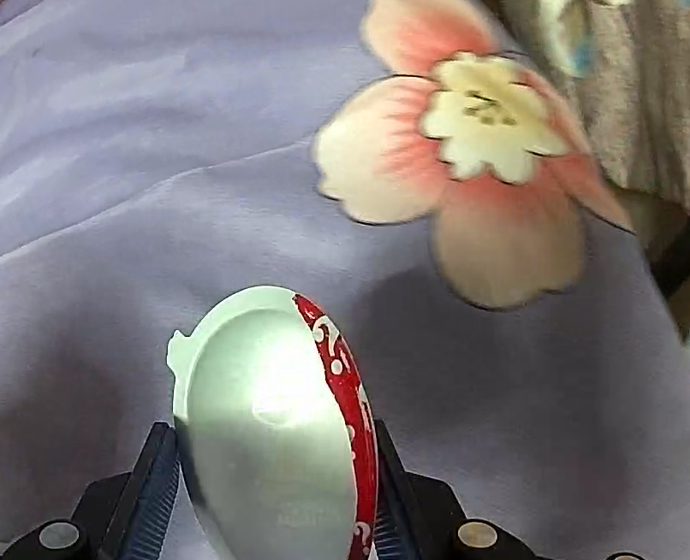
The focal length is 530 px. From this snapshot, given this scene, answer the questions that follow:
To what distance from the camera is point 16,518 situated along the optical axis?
0.202m

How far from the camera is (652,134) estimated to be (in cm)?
37.7

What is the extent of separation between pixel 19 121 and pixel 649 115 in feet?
1.617

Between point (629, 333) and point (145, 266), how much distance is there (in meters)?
0.213

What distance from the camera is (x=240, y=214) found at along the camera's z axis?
236 mm

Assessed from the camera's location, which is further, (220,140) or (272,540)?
(220,140)

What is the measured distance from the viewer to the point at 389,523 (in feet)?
0.280

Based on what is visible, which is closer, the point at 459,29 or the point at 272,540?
the point at 272,540

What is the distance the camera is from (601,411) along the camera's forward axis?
6.57 inches

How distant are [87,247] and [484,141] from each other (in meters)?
0.203

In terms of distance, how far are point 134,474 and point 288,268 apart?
0.455ft

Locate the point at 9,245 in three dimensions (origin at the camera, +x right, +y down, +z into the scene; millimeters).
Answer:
(-202, -23, 273)

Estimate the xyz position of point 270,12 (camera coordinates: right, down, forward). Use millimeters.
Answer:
(-37, -150, 266)

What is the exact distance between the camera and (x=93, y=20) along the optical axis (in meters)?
0.316

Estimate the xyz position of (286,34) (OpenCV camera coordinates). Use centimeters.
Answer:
(-2.7, -13.0, 25.5)

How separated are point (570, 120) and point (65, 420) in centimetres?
29.0

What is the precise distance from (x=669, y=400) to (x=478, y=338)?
7.9 centimetres

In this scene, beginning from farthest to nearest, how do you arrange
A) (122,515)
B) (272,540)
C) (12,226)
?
(12,226)
(272,540)
(122,515)

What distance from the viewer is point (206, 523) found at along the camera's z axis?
0.349 feet

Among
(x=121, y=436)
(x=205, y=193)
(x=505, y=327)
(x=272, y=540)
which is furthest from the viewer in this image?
(x=205, y=193)

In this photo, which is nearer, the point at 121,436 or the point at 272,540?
the point at 272,540

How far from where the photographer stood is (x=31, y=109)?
1.014 ft

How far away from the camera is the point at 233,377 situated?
0.362 ft
